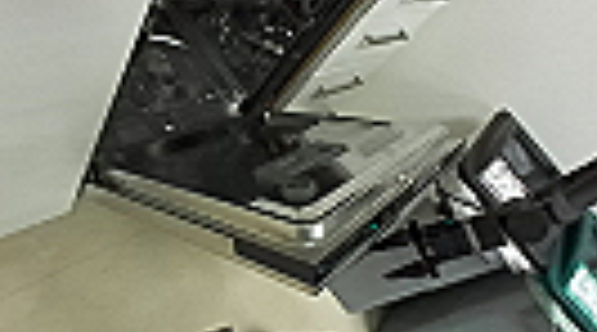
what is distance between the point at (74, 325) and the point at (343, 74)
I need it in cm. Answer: 106.8cm
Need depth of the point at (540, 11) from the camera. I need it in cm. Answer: It's about 122.0cm away.
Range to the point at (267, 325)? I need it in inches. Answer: Around 50.9in.
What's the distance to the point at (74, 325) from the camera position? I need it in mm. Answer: The point at (74, 325) sits about 949mm away.
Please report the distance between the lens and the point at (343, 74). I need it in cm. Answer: Looks like 139.3cm.
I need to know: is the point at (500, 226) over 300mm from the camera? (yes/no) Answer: Yes
